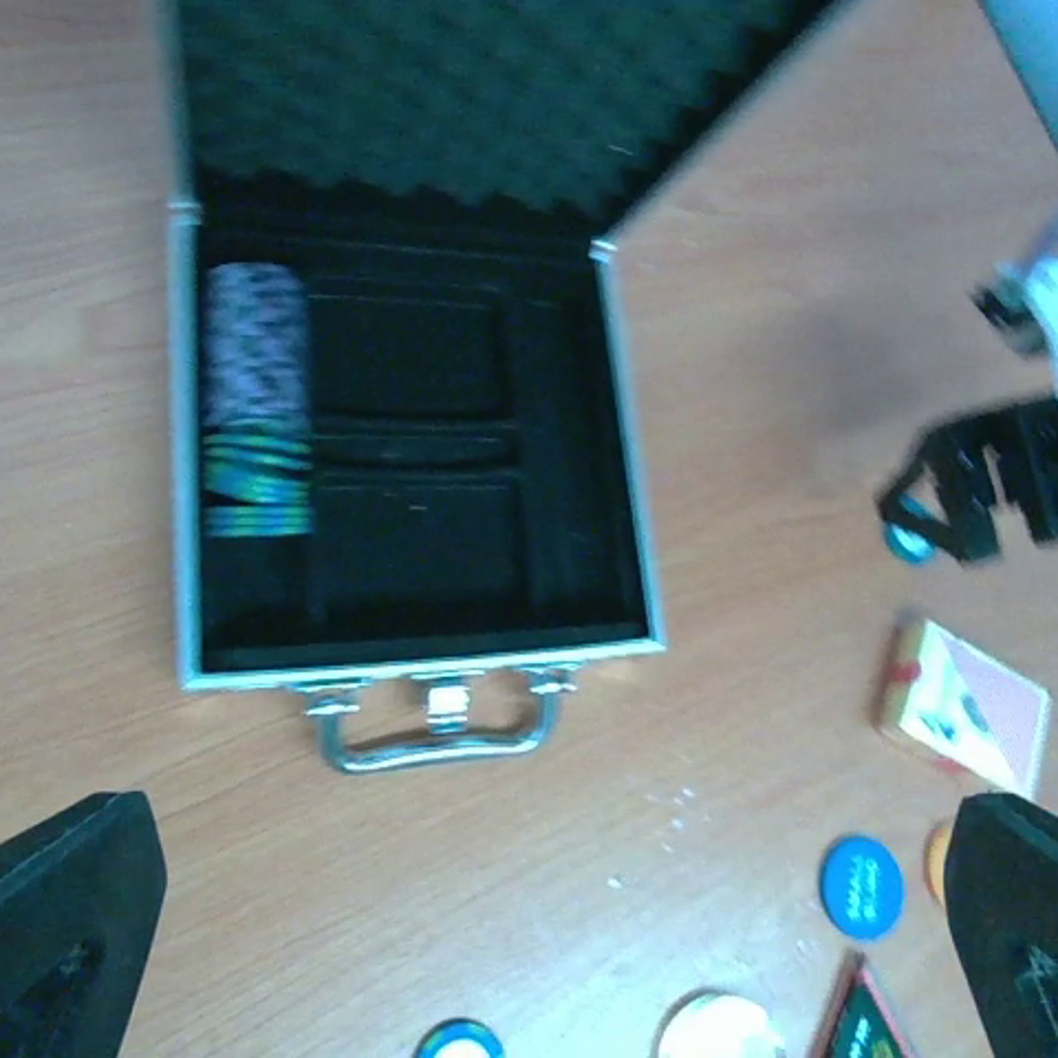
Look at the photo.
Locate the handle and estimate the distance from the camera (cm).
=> column 435, row 730, 37.0 centimetres
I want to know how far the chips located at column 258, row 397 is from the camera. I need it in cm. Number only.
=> 35.1
